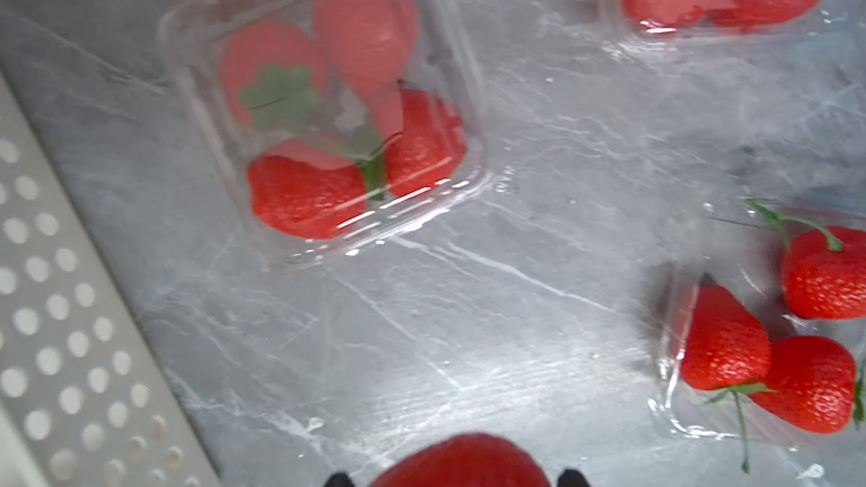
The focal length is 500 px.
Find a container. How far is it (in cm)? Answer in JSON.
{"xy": [318, 59], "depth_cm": 17.8}
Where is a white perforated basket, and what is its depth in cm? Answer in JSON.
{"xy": [30, 240], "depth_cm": 17.8}
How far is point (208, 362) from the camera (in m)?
0.23
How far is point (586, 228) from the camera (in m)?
0.23
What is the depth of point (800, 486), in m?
0.25
